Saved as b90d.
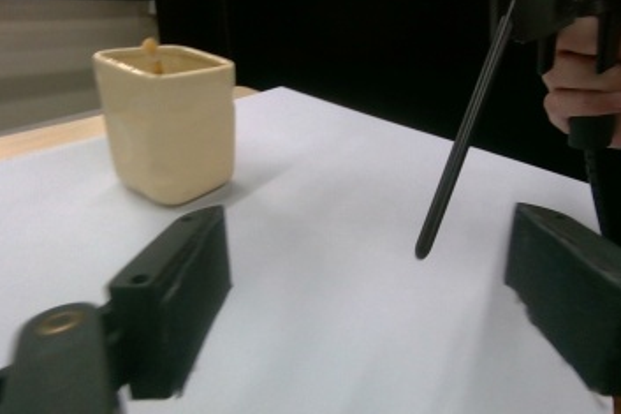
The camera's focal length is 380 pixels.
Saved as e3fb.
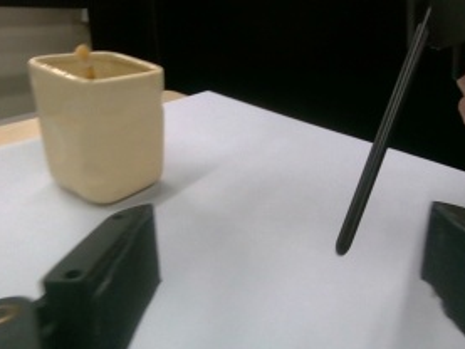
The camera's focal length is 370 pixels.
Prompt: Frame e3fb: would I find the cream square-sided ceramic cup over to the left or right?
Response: left

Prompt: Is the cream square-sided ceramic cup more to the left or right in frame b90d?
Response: left

